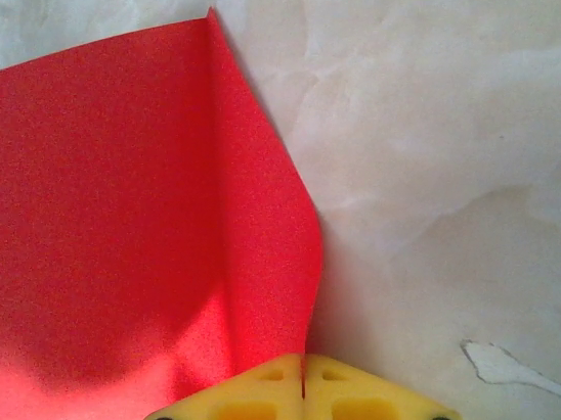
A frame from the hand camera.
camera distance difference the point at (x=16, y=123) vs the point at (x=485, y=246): 24 mm
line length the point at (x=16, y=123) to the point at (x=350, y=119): 73 mm
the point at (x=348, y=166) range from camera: 85 mm
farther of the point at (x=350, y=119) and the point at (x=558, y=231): the point at (x=350, y=119)
